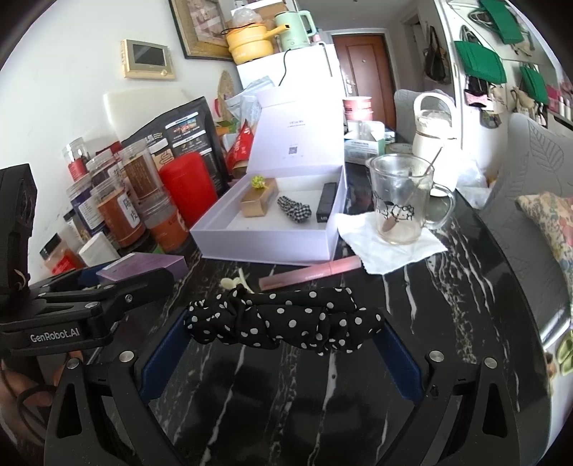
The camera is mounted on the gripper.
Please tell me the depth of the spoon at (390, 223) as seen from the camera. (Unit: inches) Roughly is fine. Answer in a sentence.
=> The spoon at (390, 223) lies at roughly 10 inches from the camera.
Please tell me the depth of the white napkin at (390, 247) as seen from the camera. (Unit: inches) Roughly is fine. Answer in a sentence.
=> The white napkin at (390, 247) lies at roughly 11 inches from the camera.
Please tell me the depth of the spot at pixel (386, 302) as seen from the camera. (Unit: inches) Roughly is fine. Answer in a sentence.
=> The spot at pixel (386, 302) lies at roughly 9 inches from the camera.
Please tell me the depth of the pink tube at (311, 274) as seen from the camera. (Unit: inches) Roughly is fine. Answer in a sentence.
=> The pink tube at (311, 274) lies at roughly 11 inches from the camera.
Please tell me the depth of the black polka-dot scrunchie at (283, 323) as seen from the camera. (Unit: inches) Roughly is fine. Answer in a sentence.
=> The black polka-dot scrunchie at (283, 323) lies at roughly 4 inches from the camera.
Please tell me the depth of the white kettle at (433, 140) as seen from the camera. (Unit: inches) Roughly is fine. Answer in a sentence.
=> The white kettle at (433, 140) lies at roughly 11 inches from the camera.
